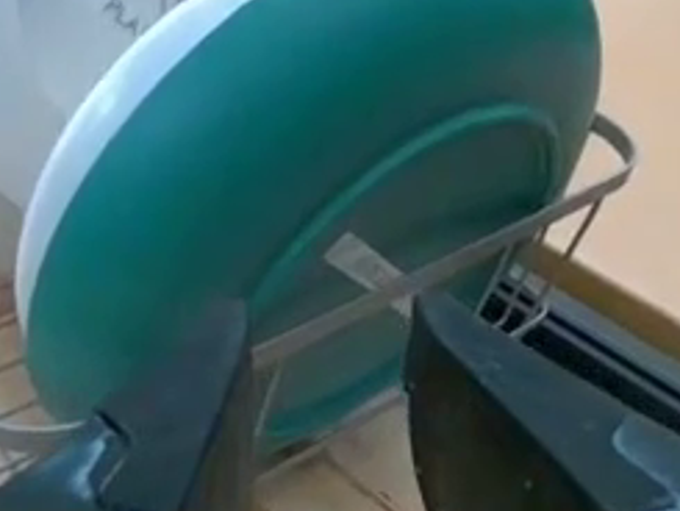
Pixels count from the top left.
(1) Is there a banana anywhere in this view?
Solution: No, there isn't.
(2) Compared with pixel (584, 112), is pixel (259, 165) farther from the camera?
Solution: nope
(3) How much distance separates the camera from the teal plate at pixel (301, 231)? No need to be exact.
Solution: 26 cm
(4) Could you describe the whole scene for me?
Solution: A round teal dish with a pale rim is tilted up on its edge in a light-coloured wire rack, with its underside facing the camera and a small pale label stuck on it. Two dark gripper fingers reach in from the bottom of the view. Pale surfaces and a tan, lined surface can be seen around the rack.
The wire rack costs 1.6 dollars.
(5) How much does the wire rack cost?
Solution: The wire rack costs 1.6 dollars.
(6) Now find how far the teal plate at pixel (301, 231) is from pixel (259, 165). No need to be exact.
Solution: 3 cm
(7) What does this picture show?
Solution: It shows a dark two-fingered gripper in front of a teal dish propped up in a wire rack.
